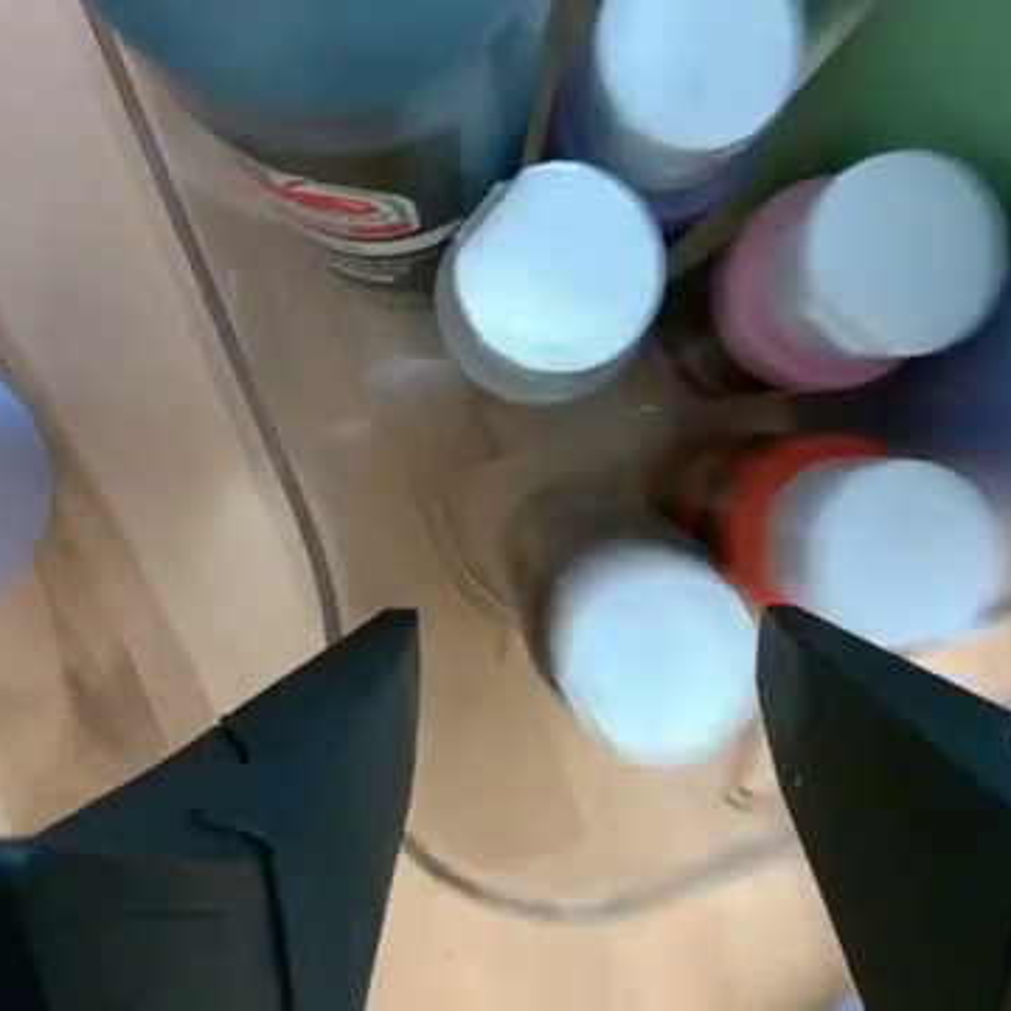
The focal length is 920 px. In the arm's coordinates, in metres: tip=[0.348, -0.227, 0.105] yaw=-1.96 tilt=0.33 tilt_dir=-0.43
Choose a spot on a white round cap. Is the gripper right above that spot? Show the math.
White round cap: pixel (900, 251)
Where the gripper would land: (559, 563)
Offset right in the picture ≈ 0.041 m
Offset up in the picture ≈ 0.051 m
Picture right, in the arm's axes = (cos(yaw), sin(yaw)) = (cos(-1.96), sin(-1.96)) = (-0.379, -0.925)
Picture up, in the arm's axes = (-sin(yaw), cos(yaw)) = (0.925, -0.379)
Move = offset right × picture right + offset up × picture up = 0.041 × (-0.379, -0.925) + 0.051 × (0.925, -0.379) = (0.032, -0.057) m
Target = tip + move = (0.348, -0.227) + (0.032, -0.057) = (0.380, -0.284) m
Distance to move = √(0.032² + (-0.057)²) = 0.065 m
Lined up (within 0.02 m)? 0.065 ≥ 0.02, so no
